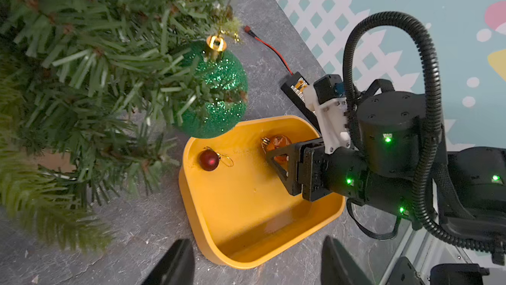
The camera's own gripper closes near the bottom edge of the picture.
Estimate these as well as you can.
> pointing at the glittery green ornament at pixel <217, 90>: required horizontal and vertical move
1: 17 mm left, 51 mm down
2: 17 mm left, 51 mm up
2
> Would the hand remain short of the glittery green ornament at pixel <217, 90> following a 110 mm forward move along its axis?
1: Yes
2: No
2
